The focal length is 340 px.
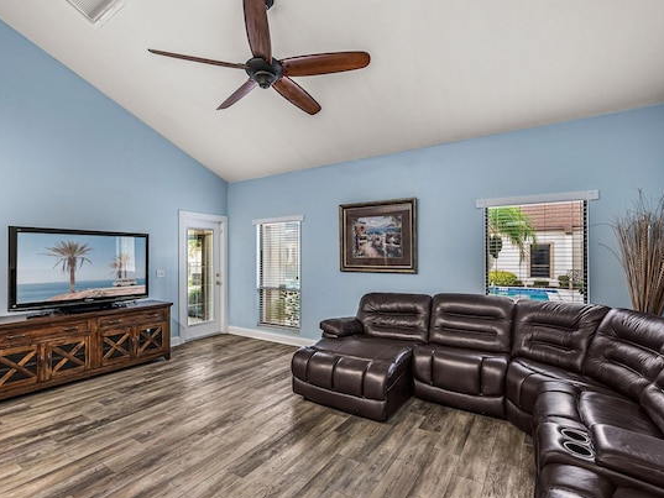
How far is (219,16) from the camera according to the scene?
9.73 ft

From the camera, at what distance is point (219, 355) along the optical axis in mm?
4581

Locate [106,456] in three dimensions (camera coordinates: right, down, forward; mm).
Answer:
(-1565, 1442, 2194)

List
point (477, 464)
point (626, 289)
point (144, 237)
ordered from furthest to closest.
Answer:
point (144, 237)
point (626, 289)
point (477, 464)

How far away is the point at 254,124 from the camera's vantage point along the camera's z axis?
169 inches

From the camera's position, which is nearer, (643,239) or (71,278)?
(643,239)

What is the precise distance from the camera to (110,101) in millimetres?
4316

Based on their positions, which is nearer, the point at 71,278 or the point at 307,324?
the point at 71,278

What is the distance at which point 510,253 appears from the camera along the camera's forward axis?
12.5 ft

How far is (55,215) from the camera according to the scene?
374cm

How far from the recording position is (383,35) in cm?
289

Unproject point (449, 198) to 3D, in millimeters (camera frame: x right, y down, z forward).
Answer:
(1381, -597, 4110)

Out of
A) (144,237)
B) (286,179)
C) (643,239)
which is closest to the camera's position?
(643,239)

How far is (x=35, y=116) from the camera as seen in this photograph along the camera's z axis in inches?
142

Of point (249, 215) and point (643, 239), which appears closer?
point (643, 239)

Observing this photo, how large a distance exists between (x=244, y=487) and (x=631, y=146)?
4.27 m

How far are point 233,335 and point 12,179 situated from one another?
3685 millimetres

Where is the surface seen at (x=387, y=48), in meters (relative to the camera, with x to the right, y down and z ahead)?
(0.47, -1.75, 3.02)

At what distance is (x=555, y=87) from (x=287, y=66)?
2423 mm

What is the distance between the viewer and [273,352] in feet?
15.6

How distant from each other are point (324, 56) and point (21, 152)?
3.57m

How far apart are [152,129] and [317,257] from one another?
10.0ft

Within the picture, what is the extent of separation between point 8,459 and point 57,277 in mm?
1974
